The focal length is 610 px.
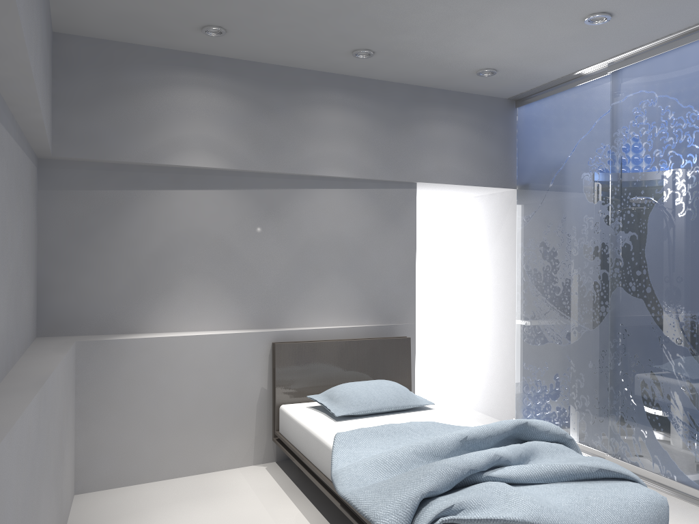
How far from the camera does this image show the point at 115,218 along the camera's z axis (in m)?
3.88

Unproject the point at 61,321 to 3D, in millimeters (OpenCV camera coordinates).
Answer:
(-1793, 367, 3763)

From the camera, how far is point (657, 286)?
376 centimetres

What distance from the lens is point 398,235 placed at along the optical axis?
15.3ft

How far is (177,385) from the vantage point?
383 centimetres

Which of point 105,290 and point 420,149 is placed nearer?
point 105,290

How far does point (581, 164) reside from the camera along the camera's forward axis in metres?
4.39

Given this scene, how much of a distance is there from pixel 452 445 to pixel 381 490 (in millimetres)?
596

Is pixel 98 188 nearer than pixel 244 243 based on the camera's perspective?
Yes

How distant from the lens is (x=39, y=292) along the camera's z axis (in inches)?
146

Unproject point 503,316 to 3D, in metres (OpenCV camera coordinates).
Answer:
(1.34, 0.48, 5.26)

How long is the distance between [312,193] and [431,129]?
111 centimetres

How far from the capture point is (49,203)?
3.74 metres

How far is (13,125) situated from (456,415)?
2859mm

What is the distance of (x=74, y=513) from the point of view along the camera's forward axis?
3.28 metres

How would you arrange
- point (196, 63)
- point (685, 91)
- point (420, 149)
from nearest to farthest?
point (685, 91) < point (196, 63) < point (420, 149)

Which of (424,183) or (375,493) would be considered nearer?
(375,493)

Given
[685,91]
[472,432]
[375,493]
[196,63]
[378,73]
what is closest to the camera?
[375,493]

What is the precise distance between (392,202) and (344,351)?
121 centimetres

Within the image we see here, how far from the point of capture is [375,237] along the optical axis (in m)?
4.59

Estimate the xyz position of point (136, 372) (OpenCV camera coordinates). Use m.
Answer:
(-1.30, 0.68, 3.71)

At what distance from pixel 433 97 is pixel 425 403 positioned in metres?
2.37

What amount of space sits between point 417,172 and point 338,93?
861 mm
